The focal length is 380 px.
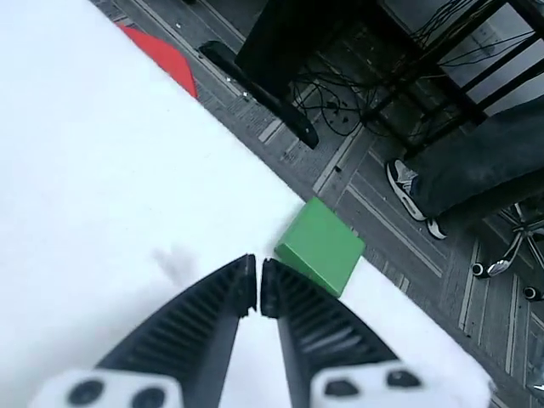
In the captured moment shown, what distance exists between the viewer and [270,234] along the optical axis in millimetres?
177

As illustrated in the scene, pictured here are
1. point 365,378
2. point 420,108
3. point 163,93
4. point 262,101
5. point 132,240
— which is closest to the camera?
point 365,378

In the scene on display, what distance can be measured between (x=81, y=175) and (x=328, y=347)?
0.364 feet

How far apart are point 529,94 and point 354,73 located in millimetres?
839

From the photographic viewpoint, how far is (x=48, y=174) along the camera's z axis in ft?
0.454

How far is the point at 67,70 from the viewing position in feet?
0.518

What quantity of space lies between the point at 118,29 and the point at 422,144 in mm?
1523

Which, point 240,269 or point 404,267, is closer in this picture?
point 240,269

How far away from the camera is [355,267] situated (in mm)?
197

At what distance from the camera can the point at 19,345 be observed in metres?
0.114

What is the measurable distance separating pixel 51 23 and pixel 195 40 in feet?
3.764

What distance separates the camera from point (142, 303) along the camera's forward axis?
0.451 ft

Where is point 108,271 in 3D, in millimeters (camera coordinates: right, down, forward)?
(-60, 24, 136)

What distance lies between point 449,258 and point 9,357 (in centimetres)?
148.9

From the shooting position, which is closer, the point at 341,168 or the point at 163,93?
the point at 163,93

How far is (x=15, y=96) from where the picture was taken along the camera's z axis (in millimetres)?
143

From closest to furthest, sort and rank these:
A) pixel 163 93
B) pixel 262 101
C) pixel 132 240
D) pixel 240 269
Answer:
1. pixel 240 269
2. pixel 132 240
3. pixel 163 93
4. pixel 262 101

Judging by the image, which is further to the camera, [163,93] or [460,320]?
[460,320]

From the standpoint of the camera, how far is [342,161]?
1336 millimetres

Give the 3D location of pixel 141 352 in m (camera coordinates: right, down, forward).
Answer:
(-0.031, 0.033, 0.086)

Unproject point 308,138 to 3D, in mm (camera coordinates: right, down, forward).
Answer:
(97, -220, 1272)

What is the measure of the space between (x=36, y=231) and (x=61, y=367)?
0.045m

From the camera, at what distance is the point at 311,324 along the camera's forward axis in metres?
0.095
